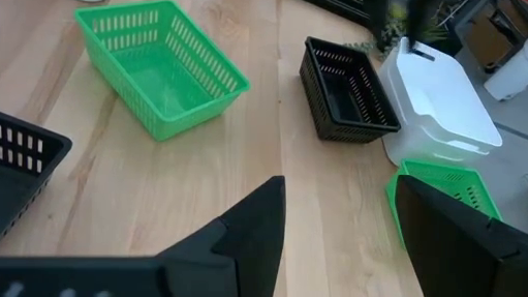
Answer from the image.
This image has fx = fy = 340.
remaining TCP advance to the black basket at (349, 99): 40.9 centimeters
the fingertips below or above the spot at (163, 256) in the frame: above
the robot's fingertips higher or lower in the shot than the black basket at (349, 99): lower
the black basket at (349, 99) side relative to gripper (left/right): right
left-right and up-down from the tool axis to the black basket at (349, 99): 5.3 centimeters right, 8.1 centimeters down
